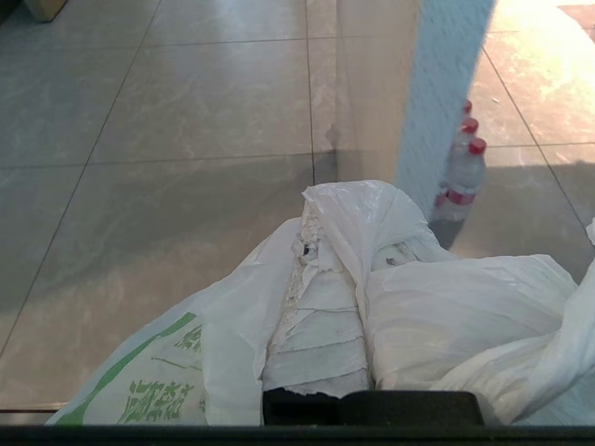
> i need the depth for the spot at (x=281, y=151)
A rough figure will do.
1076 mm
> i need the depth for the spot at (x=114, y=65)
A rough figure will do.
1382 mm
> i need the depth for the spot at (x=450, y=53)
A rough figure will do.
216 mm
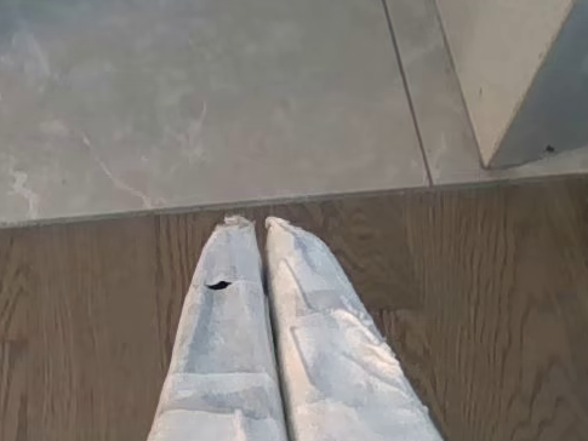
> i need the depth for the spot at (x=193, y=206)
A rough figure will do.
825 mm
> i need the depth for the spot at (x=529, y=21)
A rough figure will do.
754 mm
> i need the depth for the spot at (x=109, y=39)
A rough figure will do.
934 mm
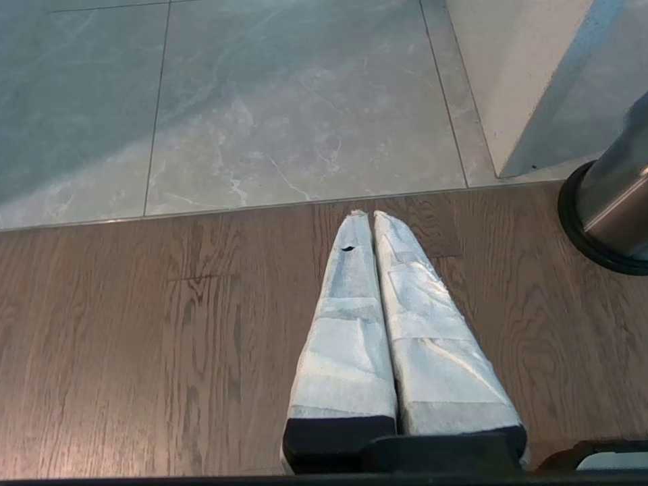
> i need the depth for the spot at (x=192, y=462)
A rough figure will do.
640 mm
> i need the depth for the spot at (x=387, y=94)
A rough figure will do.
931 mm
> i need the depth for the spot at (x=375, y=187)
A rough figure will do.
829 mm
